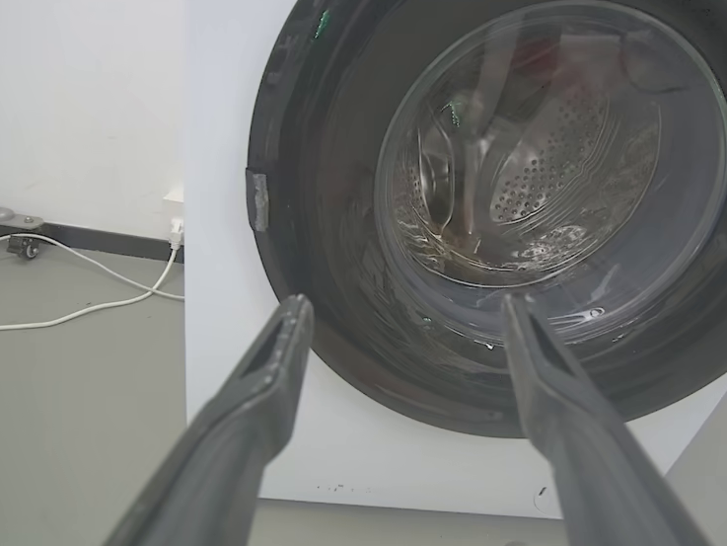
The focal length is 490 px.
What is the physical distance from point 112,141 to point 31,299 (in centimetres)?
34.6

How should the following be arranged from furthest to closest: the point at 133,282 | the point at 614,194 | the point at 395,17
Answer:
the point at 133,282 → the point at 614,194 → the point at 395,17

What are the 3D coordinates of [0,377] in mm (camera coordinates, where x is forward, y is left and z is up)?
(799, 568, -164)

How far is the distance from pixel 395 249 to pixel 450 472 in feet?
1.050

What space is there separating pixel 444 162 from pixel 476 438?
12.91 inches

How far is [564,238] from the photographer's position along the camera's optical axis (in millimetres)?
478

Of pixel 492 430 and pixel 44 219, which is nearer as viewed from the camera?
pixel 492 430

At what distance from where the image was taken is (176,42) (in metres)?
0.900

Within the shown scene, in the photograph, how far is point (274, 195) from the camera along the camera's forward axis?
15.07 inches

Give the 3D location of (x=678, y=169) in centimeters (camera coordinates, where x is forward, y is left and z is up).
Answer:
(40.2, -28.1, 9.3)

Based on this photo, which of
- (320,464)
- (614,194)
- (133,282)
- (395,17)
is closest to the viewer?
(395,17)

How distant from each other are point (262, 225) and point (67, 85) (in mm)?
812

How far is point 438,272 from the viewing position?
1.578ft

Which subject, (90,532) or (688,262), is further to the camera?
(90,532)

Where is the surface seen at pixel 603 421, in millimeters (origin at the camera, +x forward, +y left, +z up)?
(64, -33, -21)

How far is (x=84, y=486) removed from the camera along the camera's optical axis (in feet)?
2.136

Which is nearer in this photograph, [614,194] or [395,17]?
[395,17]

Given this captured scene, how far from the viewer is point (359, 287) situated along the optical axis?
1.425 feet

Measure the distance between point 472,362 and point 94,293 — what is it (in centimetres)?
86.1

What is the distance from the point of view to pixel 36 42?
36.14 inches

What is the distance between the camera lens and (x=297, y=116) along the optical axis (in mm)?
357

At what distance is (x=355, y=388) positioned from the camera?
0.473 m

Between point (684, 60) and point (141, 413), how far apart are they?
81.6cm
